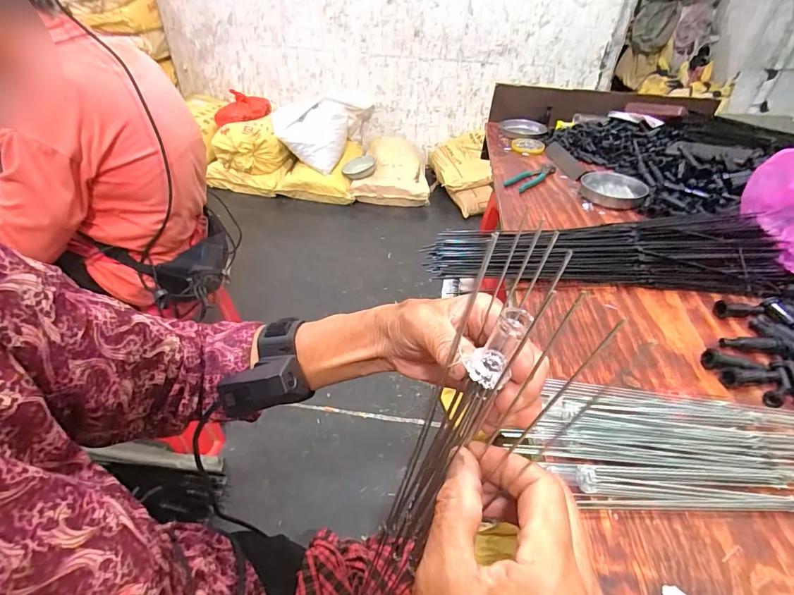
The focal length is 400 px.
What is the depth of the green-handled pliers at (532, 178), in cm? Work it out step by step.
Opposite edges: (507, 187), (551, 164)
Actual size across the line of sight: about 11.5 cm
Size in pixels = sqrt((551 - 507)^2 + (187 - 164)^2) = 50 px
Distance = focal length * actual size / size in pixels = 400 * 11.5 / 50 = 92.0 cm
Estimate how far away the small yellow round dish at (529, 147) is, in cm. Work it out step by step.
Opposite edges: (510, 146), (545, 146)
Actual size across the line of sight: about 9.4 cm
Size in pixels = 545 - 510 = 35 px
Distance = focal length * actual size / size in pixels = 400 * 9.4 / 35 = 107.4 cm
